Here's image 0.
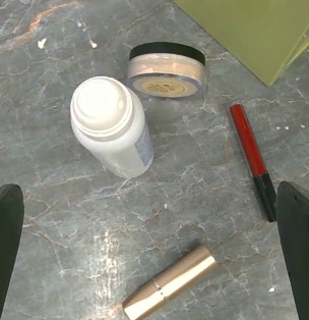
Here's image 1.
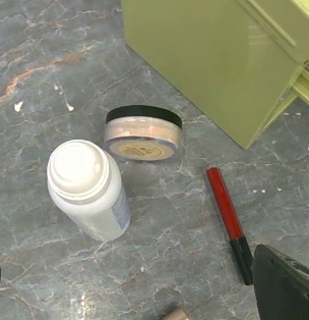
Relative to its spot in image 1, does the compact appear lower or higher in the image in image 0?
Higher
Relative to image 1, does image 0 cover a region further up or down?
Down
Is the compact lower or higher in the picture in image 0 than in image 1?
Higher
